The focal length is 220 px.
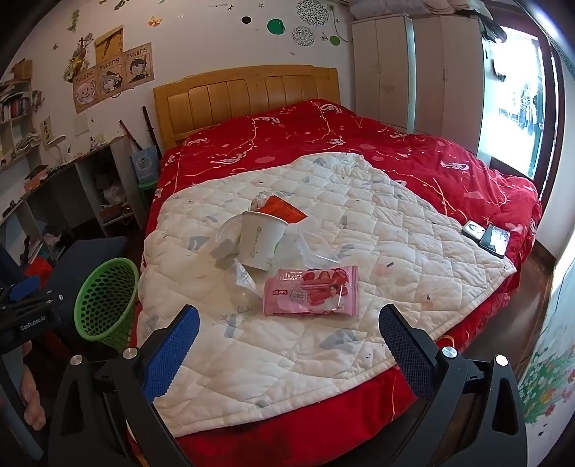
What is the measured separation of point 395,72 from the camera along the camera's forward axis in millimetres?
1406

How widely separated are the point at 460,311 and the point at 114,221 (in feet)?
6.624

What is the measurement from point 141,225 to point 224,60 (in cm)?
160.1

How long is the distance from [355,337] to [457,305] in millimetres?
163

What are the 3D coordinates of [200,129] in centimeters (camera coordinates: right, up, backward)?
(-72.3, 96.3, -157.5)

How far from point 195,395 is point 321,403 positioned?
133mm

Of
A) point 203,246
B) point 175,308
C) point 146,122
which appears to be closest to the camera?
point 175,308

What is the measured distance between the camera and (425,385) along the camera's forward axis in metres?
0.057

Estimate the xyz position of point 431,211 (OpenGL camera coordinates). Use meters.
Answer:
(0.392, 0.092, -0.506)

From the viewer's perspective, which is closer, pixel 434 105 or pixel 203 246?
pixel 203 246

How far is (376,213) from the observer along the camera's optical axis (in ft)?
1.633

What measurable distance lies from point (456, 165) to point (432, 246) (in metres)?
0.814

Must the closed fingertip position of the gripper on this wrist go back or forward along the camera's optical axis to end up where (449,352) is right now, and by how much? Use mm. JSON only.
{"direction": "back", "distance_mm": 70}

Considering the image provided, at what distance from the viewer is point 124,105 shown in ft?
4.090

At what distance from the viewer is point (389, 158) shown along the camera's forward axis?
0.894m

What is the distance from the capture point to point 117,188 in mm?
1341

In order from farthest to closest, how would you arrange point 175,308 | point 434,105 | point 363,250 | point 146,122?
point 146,122 > point 434,105 > point 363,250 > point 175,308

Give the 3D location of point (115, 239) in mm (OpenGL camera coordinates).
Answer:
(-658, 20, -663)

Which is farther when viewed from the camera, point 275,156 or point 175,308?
point 275,156

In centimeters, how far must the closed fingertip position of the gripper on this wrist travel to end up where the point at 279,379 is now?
12.9

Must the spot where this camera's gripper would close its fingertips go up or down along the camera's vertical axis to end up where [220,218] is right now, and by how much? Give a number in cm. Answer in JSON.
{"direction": "up", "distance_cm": 9.7}

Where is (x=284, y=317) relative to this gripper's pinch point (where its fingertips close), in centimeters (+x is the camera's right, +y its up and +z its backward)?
(-0.4, -6.0, -15.3)

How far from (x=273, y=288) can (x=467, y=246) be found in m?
0.412

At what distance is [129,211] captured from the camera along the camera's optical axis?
1.408 metres

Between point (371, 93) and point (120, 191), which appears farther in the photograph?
point (371, 93)

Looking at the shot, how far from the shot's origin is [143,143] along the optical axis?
1533mm

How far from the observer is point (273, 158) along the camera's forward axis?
89.0 cm
